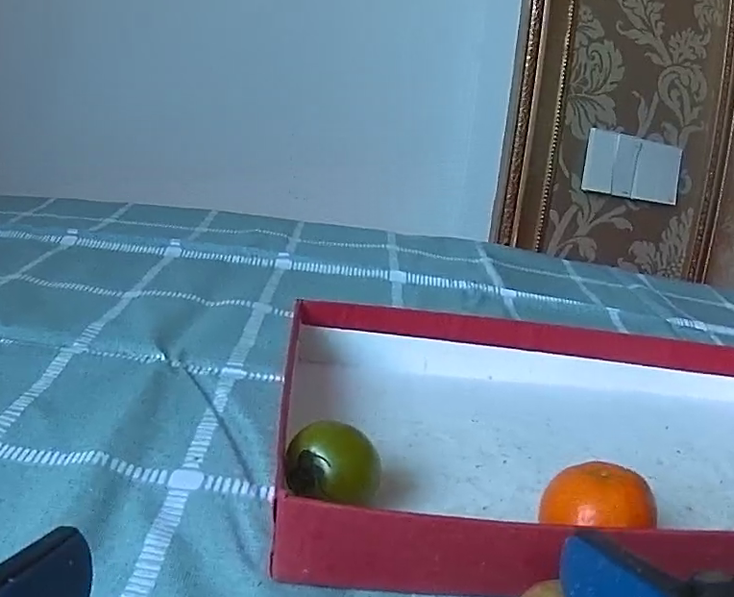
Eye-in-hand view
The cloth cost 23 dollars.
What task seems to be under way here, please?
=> It looks like a gripper is being used to pick up or place fruit in or near a box.
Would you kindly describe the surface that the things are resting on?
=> They are on a surface covered with a blue-green cloth that has a white checked pattern.
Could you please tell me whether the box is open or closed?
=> It is open.
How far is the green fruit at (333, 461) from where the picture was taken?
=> 24.2 centimeters from the camera.
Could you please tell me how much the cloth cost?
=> 23 dollars
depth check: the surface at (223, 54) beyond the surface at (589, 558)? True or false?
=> true
